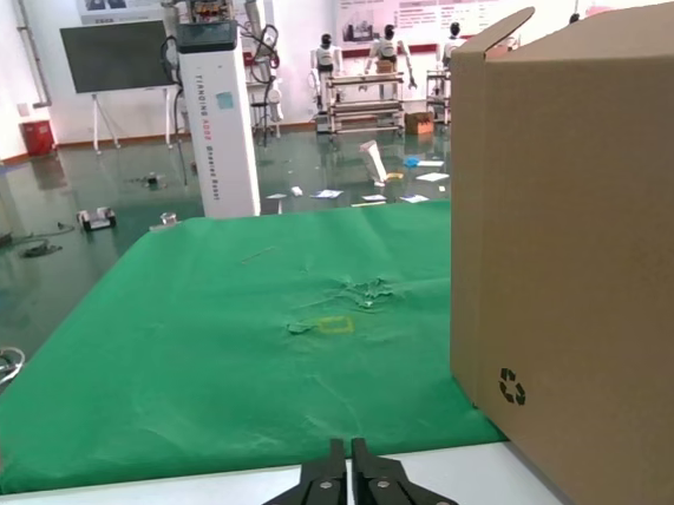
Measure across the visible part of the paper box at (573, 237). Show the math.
True size ≈ 25.5 cm
Opposite edges: (573, 25), (573, 499)
Apparent size = 499 - 25 = 474 px
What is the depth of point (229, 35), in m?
2.228
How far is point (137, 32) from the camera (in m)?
5.211
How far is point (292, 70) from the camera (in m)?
5.884
